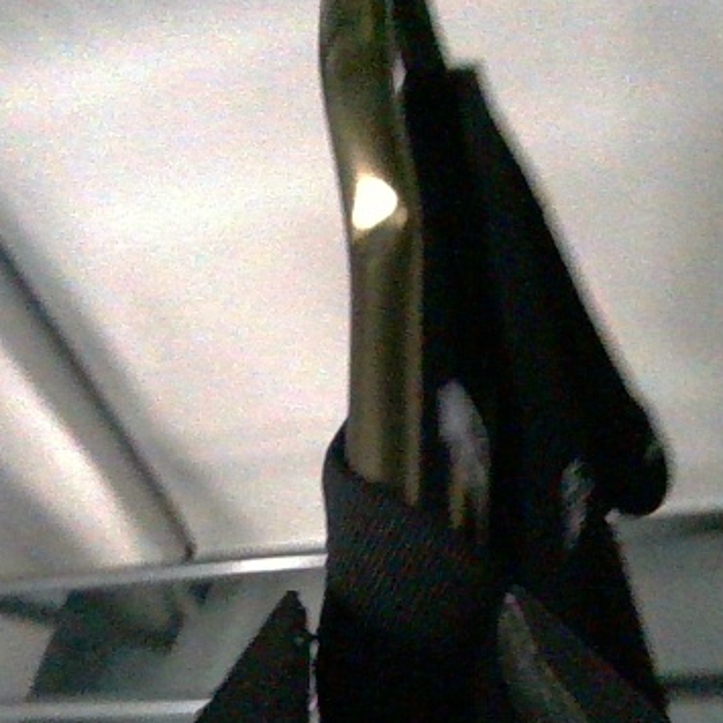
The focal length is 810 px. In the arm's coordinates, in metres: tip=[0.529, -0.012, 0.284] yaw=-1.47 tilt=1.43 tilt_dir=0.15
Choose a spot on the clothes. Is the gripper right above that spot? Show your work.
Clothes: at (398, 581)
Spot straight below the gripper: (382, 609)
Error right in the picture ≈ 0.004 m
Error up in the picture ≈ -0.004 m
Picture right, in the arm's axes = (cos(yaw), sin(yaw)) = (cos(-1.47), sin(-1.47)) = (0.101, -0.995)
Picture up, in the arm's axes = (-sin(yaw), cos(yaw)) = (0.995, 0.101)
Move = error right × picture right + error up × picture up = 0.004 × (0.101, -0.995) + (-0.004) × (0.995, 0.101) = (-0.004, -0.004) m
Target = tip + move = (0.529, -0.012) + (-0.004, -0.004) = (0.525, -0.016) m
Distance to move = √((-0.004)² + (-0.004)²) = 0.006 m
Lined up (within 0.02 m)? 0.006 < 0.02, so yes
